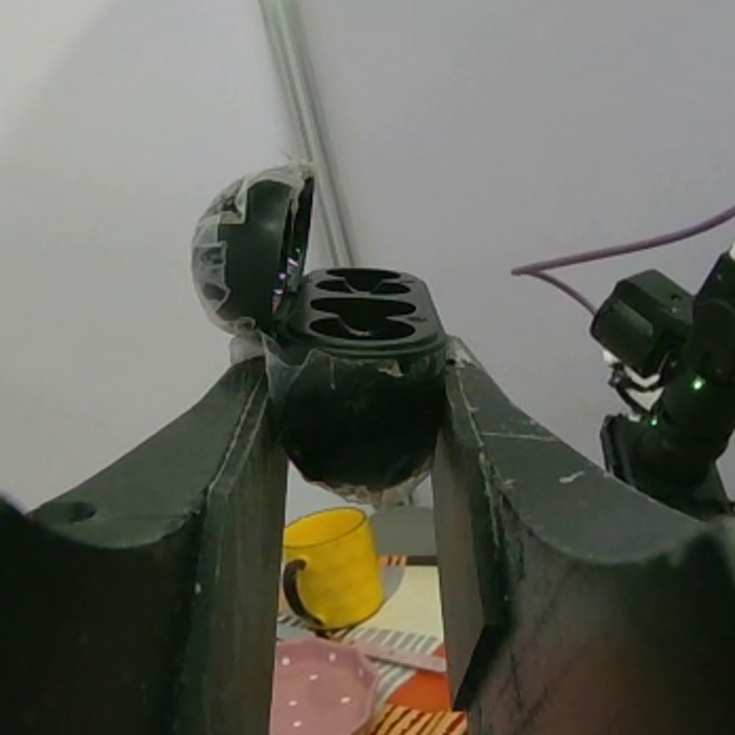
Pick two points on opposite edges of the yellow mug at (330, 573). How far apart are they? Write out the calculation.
Actual size ≈ 11.0 cm
Opposite edges: (319, 511), (340, 628)
Size in the image = sqrt((340 - 319)^2 + (628 - 511)^2) = 119 px
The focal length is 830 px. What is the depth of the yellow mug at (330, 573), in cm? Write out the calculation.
Distance = focal length * actual size / size in the image = 830 * 11.0 / 119 = 76.7 cm
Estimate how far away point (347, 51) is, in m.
1.05
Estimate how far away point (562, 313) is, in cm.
92.0
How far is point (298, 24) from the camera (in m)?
1.08
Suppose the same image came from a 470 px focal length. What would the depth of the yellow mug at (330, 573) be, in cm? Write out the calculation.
Distance = focal length * actual size / size in the image = 470 * 11.0 / 119 = 43.4 cm
